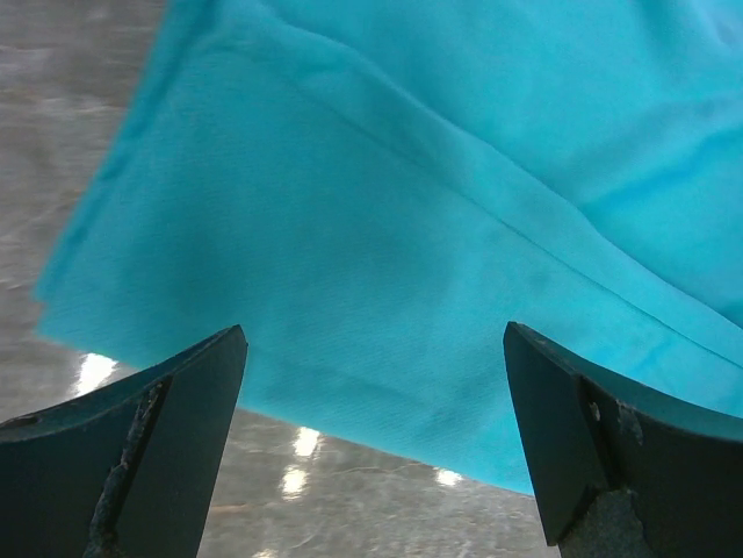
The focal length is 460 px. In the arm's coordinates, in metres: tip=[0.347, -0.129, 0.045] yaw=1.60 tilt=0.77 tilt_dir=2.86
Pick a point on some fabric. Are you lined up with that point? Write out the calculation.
Fabric: pixel (367, 183)
Going straight down, the gripper lands at: (353, 318)
Gap right in the image ≈ 0.005 m
Gap up in the image ≈ 0.051 m
Image right, in the arm's axes = (cos(yaw), sin(yaw)) = (cos(1.60), sin(1.60)) = (-0.029, 1.000)
Image up, in the arm's axes = (-sin(yaw), cos(yaw)) = (-1.000, -0.029)
Move = gap right × image right + gap up × image up = 0.005 × (-0.029, 1.000) + 0.051 × (-1.000, -0.029) = (-0.051, 0.004) m
New position = tip + move = (0.347, -0.129) + (-0.051, 0.004) = (0.296, -0.125) m
Distance to move = √((-0.051)² + 0.004²) = 0.051 m
Lined up (within 0.02 m)? 0.051 ≥ 0.02, so no
